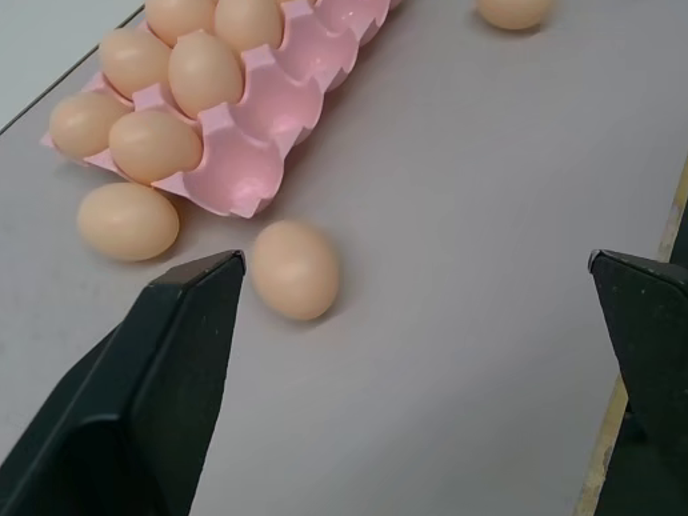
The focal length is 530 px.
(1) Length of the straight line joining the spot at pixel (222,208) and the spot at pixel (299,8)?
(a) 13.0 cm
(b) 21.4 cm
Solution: a
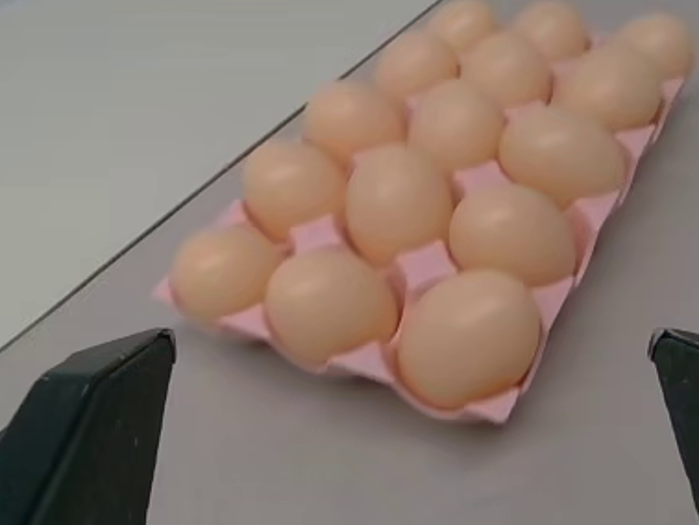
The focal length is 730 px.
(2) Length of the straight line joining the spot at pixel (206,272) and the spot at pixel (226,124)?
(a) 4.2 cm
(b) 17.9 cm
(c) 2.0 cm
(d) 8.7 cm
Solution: b
